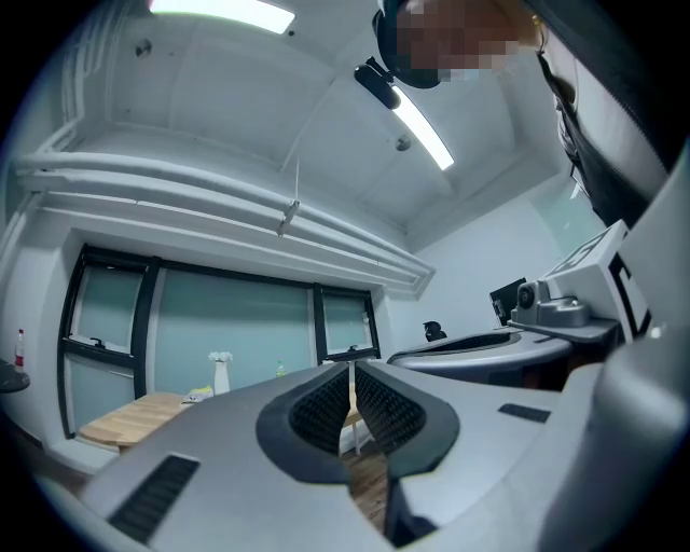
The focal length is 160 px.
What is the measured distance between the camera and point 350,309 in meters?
2.23

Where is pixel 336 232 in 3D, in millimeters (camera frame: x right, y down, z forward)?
(-101, -456, 1618)

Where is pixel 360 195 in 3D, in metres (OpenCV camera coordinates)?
(0.231, -1.357, 2.527)

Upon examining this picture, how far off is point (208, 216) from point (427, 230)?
3208mm

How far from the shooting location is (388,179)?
2.29 metres

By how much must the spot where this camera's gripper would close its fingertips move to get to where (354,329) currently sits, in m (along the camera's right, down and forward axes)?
(0.093, 0.662, 2.023)

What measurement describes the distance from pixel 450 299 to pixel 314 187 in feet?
8.77

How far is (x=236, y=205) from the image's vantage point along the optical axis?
1.01 m

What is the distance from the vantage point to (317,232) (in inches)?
57.00

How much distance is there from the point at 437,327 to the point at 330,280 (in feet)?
4.88

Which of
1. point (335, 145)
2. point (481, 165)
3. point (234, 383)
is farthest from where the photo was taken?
point (481, 165)

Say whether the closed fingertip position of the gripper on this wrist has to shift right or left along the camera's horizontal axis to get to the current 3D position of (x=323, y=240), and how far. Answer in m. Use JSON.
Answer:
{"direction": "left", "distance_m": 0.230}

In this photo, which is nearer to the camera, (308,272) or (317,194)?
(308,272)

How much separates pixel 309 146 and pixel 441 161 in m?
1.66

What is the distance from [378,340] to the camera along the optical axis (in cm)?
218.2

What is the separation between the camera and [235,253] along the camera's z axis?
124.0 cm

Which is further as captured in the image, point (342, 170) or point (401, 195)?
point (401, 195)

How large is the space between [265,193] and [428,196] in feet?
9.10

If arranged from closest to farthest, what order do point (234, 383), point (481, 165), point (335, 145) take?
point (234, 383) < point (335, 145) < point (481, 165)

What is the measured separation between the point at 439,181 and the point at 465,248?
3.971ft

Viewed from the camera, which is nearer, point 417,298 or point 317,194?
point 317,194

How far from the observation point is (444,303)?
2.36 metres

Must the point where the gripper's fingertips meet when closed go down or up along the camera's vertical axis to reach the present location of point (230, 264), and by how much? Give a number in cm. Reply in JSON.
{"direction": "up", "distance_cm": 16.7}

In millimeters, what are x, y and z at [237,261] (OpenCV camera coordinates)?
(-985, -139, 1299)

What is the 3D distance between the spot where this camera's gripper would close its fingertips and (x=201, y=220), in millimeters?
1622

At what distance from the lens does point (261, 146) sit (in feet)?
5.08

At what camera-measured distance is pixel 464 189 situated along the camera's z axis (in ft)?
7.42
